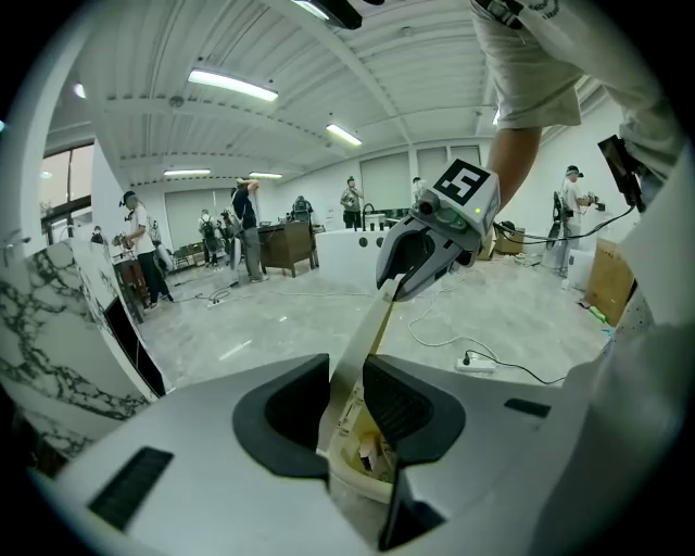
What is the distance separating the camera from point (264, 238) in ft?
7.489

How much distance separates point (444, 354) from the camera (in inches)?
30.22

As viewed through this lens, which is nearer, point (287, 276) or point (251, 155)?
point (287, 276)

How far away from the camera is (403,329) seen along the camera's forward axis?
101.9 cm

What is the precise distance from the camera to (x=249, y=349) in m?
0.933

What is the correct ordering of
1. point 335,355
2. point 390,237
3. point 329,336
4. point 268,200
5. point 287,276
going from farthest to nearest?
1. point 268,200
2. point 287,276
3. point 329,336
4. point 335,355
5. point 390,237

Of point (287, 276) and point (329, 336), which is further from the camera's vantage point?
point (287, 276)

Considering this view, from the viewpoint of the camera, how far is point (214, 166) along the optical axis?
10.818 feet

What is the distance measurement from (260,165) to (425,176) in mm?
4811

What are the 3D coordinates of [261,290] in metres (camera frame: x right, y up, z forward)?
(-1.039, -0.176, 1.896)

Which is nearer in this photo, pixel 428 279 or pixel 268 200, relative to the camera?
pixel 428 279

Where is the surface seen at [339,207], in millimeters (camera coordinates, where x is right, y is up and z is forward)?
(-207, 2246, 5178)

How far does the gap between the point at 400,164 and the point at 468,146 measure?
198.3 cm

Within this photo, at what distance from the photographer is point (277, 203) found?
17.722 feet

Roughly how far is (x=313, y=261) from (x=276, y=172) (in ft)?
13.252

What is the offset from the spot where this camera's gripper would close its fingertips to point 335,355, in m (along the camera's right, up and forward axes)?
(-0.068, -0.397, 0.768)

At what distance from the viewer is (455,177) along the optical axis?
163mm

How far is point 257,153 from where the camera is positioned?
136.88 inches

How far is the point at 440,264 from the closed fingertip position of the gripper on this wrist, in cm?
14.2

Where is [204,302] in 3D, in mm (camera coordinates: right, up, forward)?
(-1707, -319, 1631)

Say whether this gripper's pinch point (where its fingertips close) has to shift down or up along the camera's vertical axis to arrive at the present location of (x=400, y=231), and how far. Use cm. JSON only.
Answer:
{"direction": "up", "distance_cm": 11.8}

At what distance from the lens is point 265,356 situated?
0.876 meters

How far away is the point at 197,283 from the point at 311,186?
4.536 meters

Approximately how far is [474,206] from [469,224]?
2.4cm

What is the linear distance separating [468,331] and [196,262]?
19.492 ft

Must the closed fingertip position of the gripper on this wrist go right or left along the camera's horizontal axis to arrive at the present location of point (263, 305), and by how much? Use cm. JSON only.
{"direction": "left", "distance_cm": 81.4}

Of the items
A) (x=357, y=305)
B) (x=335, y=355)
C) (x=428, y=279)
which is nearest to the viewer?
(x=428, y=279)
